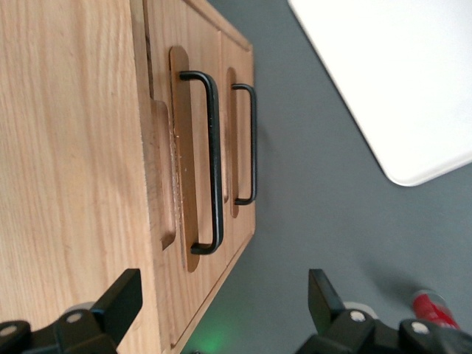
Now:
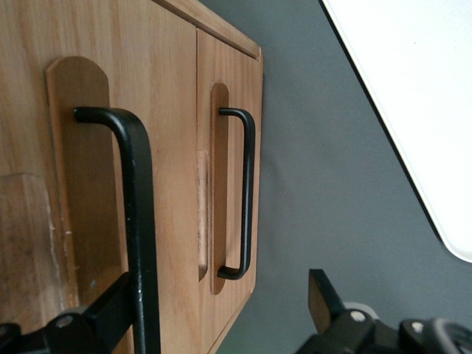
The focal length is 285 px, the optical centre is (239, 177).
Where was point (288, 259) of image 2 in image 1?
[280, 205]
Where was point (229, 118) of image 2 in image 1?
[237, 92]
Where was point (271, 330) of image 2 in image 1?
[270, 264]
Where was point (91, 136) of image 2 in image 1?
[184, 88]
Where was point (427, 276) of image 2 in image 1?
[379, 202]
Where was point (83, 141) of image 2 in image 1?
[181, 90]
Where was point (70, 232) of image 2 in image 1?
[178, 136]
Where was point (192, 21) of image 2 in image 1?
[216, 26]
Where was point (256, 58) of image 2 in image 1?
[249, 51]
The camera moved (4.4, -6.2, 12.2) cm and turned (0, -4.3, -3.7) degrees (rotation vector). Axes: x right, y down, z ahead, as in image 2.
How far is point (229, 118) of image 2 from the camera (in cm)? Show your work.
In image 1: (237, 92)
Lens distortion: small
Without the rotation = (237, 92) rotated by (0, 4.3, 3.7) degrees = (264, 92)
Parallax in x = 264 - 229 = 35 px
Pixels from centre = 264 - 239 = 25 px
Depth = (focal length · move right - pixels from centre · move ahead) / parallax = (285 · 4.4 - 25 · 12.2) / 35 = (1254 - 305) / 35 = 949 / 35 = 27.1 cm
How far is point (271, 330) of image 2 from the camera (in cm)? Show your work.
In image 1: (270, 264)
Lens distortion: small
Without the rotation = (270, 264) rotated by (0, 4.3, 3.7) degrees = (286, 267)
Parallax in y = 267 - 330 = -63 px
Pixels from centre = 267 - 177 = 90 px
Depth = (focal length · move down - pixels from centre · move ahead) / parallax = (285 · (-6.2) - 90 · 12.2) / (-63) = (-1767 - 1098) / (-63) = -2865 / (-63) = 45.5 cm
